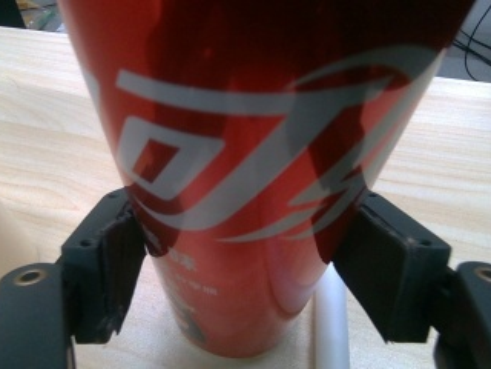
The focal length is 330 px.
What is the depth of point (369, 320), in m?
0.14
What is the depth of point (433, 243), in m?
0.07
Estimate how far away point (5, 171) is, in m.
0.20
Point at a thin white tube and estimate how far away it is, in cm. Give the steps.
Position in the image: (330, 302)
Edges: (315, 318), (345, 317)
Size in the image = √((345 − 315)² + (318 − 317)²) = 30 px
Physical size ≈ 1.3 cm
Depth = focal length × physical size / size in the image = 330 × 1.3 / 30 = 14.3 cm
